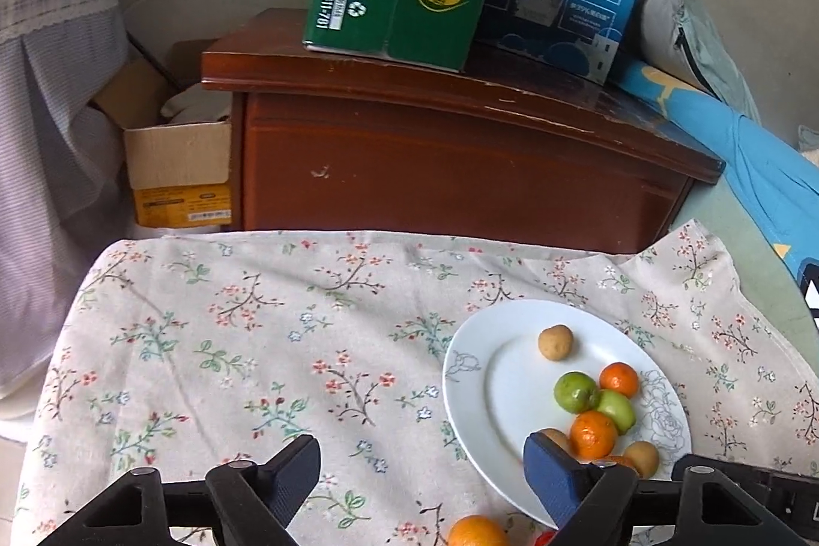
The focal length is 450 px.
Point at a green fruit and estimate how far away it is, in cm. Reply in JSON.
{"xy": [577, 392], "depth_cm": 28.7}
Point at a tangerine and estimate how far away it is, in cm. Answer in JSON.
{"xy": [620, 379], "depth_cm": 30.7}
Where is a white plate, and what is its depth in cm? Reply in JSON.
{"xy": [497, 379], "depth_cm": 31.1}
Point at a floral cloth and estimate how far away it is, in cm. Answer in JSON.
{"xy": [200, 351], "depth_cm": 27.4}
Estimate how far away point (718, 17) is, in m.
0.574
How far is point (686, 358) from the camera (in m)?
0.383
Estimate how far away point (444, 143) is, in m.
0.332
